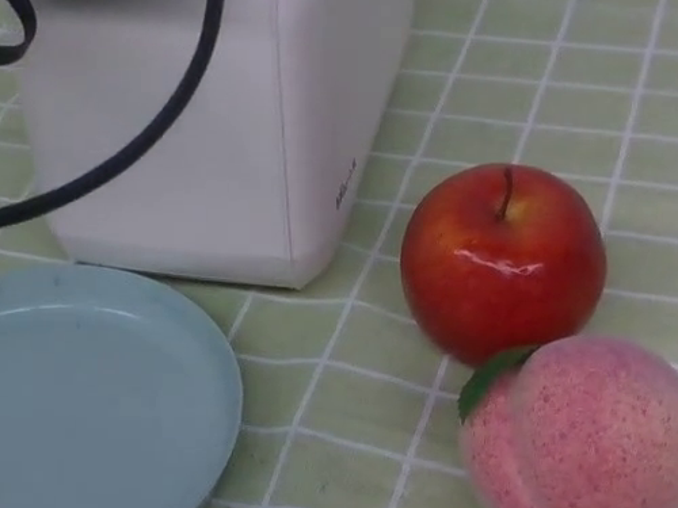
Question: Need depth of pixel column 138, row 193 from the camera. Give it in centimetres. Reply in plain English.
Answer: Depth: 52.3 centimetres.

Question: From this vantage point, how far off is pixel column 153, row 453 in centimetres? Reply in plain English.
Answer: Roughly 49.6 centimetres.

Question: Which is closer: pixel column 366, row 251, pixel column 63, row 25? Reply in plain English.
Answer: Looks like pixel column 63, row 25.

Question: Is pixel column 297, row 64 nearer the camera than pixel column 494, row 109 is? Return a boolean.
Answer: true

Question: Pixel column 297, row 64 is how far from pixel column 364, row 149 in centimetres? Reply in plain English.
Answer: Best guess: 13.4 centimetres.

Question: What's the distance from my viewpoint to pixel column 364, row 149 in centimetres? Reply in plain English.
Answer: I'd estimate 60.7 centimetres.

